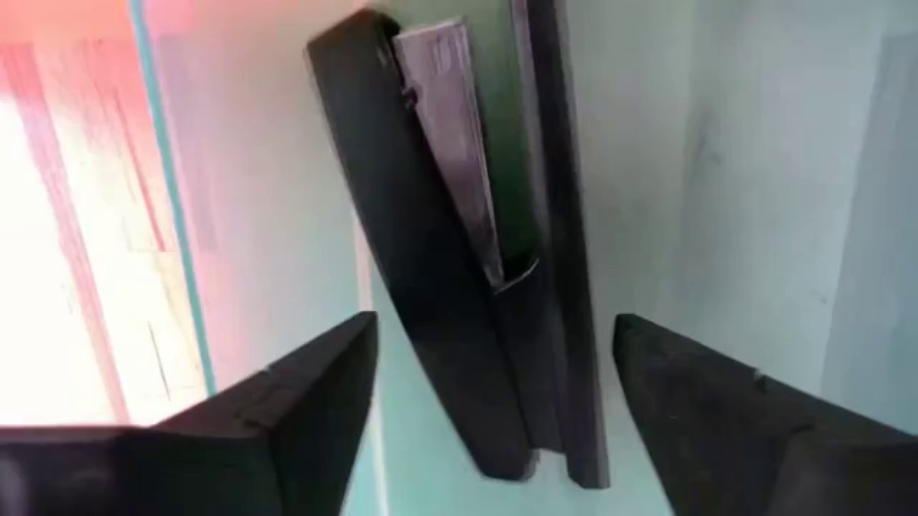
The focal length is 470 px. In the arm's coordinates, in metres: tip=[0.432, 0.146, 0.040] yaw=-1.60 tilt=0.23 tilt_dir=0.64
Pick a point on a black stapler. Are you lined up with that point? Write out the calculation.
Black stapler: at (456, 244)
Spot straight below the gripper: (505, 343)
Error right in the picture ≈ -0.010 m
Error up in the picture ≈ 0.024 m
Picture right, in the arm's axes = (cos(yaw), sin(yaw)) = (cos(-1.60), sin(-1.60)) = (-0.029, -1.000)
Picture up, in the arm's axes = (-sin(yaw), cos(yaw)) = (1.000, -0.029)
Move = error right · picture right + error up · picture up = -0.010 · (-0.029, -1.000) + 0.024 · (1.000, -0.029) = (0.024, 0.009) m
Target = tip + move = (0.432, 0.146) + (0.024, 0.009) = (0.456, 0.155) m
Length of the move = √(0.024² + 0.009²) = 0.026 m
Lined up (within 0.02 m)? 0.026 ≥ 0.02, so no
